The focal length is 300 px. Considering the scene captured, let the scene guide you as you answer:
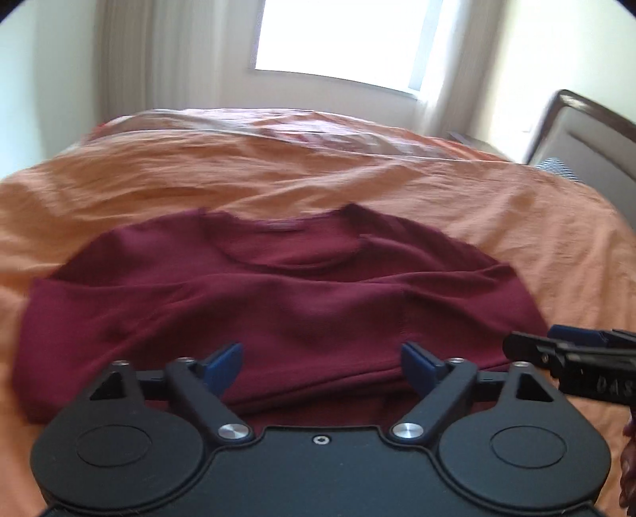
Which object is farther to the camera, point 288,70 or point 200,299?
point 288,70

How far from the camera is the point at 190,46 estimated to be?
157.4cm

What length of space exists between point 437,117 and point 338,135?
199.5 centimetres

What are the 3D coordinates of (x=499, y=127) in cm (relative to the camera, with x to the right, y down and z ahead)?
(135.1, -111.5, 176.6)

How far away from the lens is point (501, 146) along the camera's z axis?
1.76m

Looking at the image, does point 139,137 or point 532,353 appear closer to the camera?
point 532,353

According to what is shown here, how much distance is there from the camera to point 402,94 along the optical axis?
2.13m

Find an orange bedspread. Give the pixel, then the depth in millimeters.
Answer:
(199,175), 326 millimeters

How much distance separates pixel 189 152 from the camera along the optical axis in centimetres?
34.1

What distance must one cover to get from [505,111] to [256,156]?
2.20m

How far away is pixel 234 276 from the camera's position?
224 mm

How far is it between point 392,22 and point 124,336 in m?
2.74

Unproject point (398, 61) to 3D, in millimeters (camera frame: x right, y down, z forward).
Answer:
(650, -1801, 2003)

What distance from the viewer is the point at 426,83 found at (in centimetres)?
201.1

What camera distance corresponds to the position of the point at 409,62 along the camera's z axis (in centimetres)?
200.9

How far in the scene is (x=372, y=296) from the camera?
0.24 meters

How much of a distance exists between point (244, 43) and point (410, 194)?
2.22 metres

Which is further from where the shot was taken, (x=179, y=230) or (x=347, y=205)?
(x=347, y=205)
